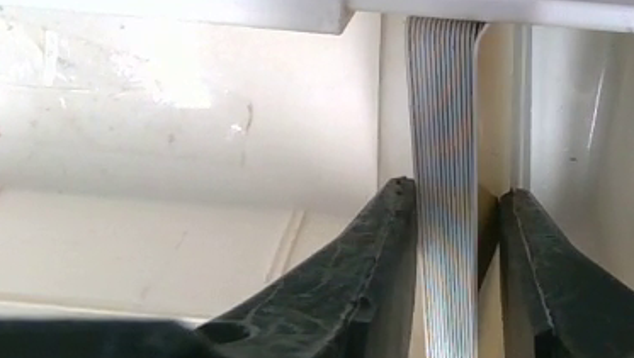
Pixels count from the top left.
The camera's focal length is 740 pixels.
Operator: How far back from the lens is the spot at (541, 307), in centimetres? Leave out the unit.
Robot: 8.2
Operator: What depth does the camera see the spot at (70, 129) at, in centimetres? Leave out the unit.
Robot: 20.9
Operator: Depth reading at the spot at (599, 123), in centimetres? Leave out the unit.
Robot: 17.7
Operator: Say the depth of the spot at (611, 190). [centimetres] Leave out the unit.
Robot: 17.2
Operator: What is the depth value of the spot at (317, 0), in centimetres? Leave out the unit.
Robot: 11.2
Operator: Relative to the camera, is the spot at (505, 11) nearer than the spot at (109, 289)? Reply YES or NO.
Robot: YES
